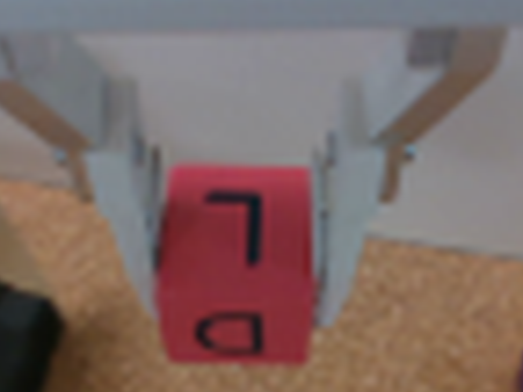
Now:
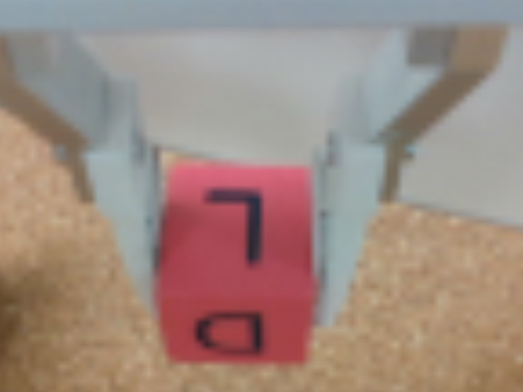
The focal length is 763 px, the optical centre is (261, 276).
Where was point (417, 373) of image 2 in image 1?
[384, 371]
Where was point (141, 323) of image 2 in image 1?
hidden
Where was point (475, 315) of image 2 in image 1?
[424, 324]
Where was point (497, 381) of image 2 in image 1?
[441, 372]
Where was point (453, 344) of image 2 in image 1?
[409, 347]
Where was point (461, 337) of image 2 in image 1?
[414, 341]
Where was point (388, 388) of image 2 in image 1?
[363, 384]
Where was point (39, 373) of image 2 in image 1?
out of view
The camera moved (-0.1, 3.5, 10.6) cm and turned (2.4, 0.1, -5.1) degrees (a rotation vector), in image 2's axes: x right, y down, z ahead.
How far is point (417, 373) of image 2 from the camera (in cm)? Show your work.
In image 1: (384, 371)
Lens distortion: small
With the camera's turn undone = (384, 371) rotated by (-2.4, -0.1, 5.1) degrees = (373, 414)
Parallax in x = 373 - 417 = -44 px
Pixels from centre = 373 - 261 = 112 px
Depth = (focal length × move right - pixels from centre × move ahead) / parallax = (763 × (-0.1) - 112 × 10.6) / (-44) = (-76.3 - 1187.2) / (-44) = -1263.5 / (-44) = 28.7 cm
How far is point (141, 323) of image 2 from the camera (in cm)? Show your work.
In image 1: hidden, so can't triangulate
Depth by eye ≈ 30.7 cm
